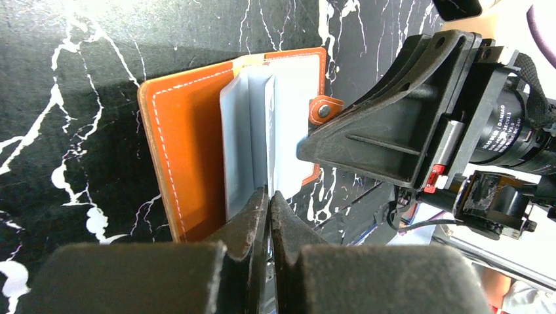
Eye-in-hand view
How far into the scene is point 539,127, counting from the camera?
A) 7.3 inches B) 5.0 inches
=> A) 7.3 inches
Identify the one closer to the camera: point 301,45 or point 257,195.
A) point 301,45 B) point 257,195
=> B) point 257,195
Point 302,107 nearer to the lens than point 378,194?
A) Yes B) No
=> A) Yes
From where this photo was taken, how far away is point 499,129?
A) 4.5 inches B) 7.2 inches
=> B) 7.2 inches
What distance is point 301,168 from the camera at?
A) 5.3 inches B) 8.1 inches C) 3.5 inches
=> B) 8.1 inches
